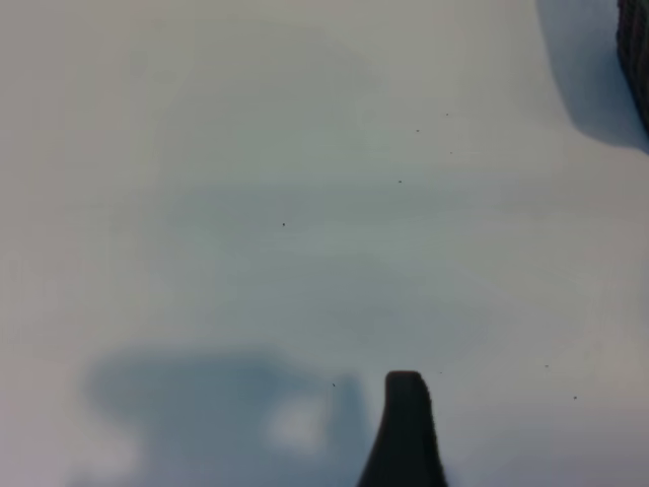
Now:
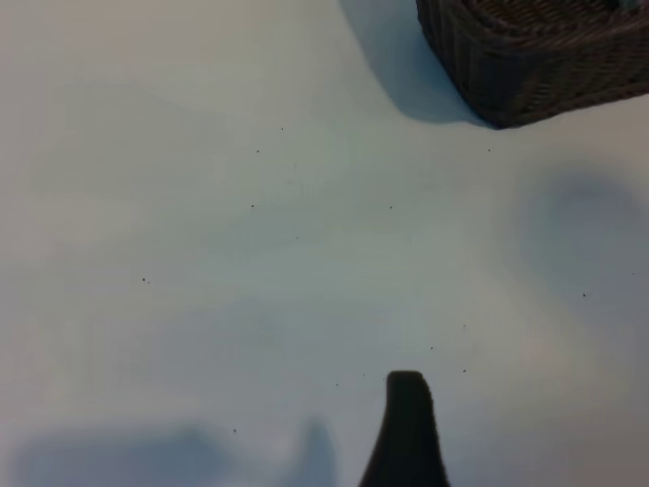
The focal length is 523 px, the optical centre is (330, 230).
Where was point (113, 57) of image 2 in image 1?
[272, 27]
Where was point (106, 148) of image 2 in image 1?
[246, 111]
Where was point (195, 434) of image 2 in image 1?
[259, 401]
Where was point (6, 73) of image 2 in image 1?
[176, 21]
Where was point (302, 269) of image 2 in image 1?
[399, 275]
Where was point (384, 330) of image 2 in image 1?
[467, 360]
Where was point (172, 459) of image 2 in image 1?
[234, 417]
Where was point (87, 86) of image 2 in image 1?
[243, 50]
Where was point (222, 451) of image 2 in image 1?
[280, 426]
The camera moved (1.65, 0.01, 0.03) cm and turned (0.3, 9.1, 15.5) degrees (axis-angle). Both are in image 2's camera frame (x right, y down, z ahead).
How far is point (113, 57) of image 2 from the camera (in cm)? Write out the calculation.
Match in image 1: (272, 27)
Lens distortion: small
Corrected for the turn = (272, 27) rotated by (-0.3, -9.1, -15.5) degrees = (132, 57)
Shift in x = 132 - 113 = 19 px
Pixels from centre = 132 - 330 = -198 px
Depth = (focal length * move right - pixels from centre * move ahead) / shift = (523 * 1.65 - (-198) * 0.03) / 19 = (862.95 - (-5.94)) / 19 = 868.89 / 19 = 45.7 cm
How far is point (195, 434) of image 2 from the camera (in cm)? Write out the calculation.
Match in image 1: (259, 401)
Lens distortion: small
Corrected for the turn = (259, 401) rotated by (-0.3, -9.1, -15.5) degrees = (224, 433)
Shift in x = 224 - 195 = 29 px
Pixels from centre = 224 - 330 = -106 px
Depth = (focal length * move right - pixels from centre * move ahead) / shift = (523 * 1.65 - (-106) * 0.03) / 29 = (862.95 - (-3.18)) / 29 = 866.13 / 29 = 29.9 cm
